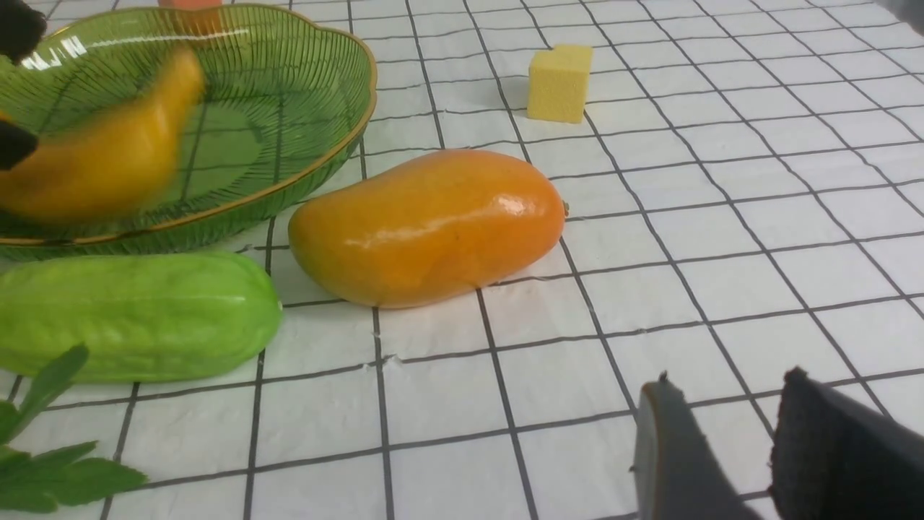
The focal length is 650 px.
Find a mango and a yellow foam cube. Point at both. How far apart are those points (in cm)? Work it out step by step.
Mango: at (426, 223), depth: about 26.7 cm
Yellow foam cube: at (559, 80), depth: about 40.1 cm
Difference across the image: about 12.0 cm
Depth difference = 40.1 - 26.7 = 13.4 cm
Distance = sqrt(difference across the image^2 + depth difference^2) = sqrt(12.0^2 + 13.4^2) = 18.0 cm
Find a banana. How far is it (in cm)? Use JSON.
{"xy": [101, 159], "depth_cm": 31.6}
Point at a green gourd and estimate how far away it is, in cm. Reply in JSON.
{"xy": [136, 317], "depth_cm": 23.7}
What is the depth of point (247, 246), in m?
0.324
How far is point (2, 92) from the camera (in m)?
0.384
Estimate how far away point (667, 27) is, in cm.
52.8
